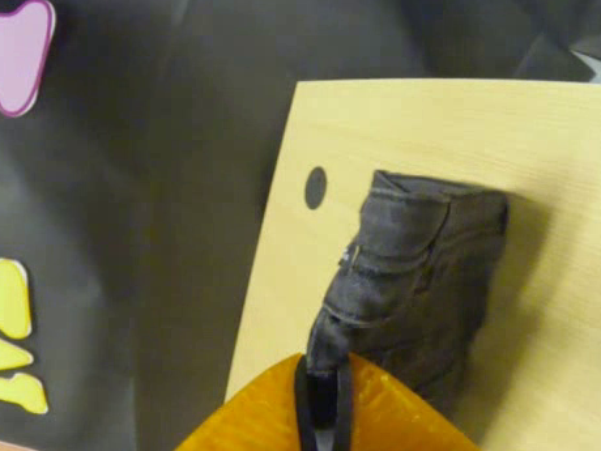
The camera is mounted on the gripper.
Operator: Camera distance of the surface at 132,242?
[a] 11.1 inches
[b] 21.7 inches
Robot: [b] 21.7 inches
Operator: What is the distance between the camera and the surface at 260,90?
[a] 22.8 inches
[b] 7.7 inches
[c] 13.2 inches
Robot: [a] 22.8 inches
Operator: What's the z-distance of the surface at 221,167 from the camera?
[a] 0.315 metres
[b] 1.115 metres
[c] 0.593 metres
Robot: [c] 0.593 metres
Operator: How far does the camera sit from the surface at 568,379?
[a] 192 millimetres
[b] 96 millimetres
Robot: [a] 192 millimetres
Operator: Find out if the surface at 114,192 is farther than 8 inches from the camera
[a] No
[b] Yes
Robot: [b] Yes
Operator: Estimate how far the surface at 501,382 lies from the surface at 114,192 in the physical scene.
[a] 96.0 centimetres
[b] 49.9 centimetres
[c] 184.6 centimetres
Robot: [b] 49.9 centimetres
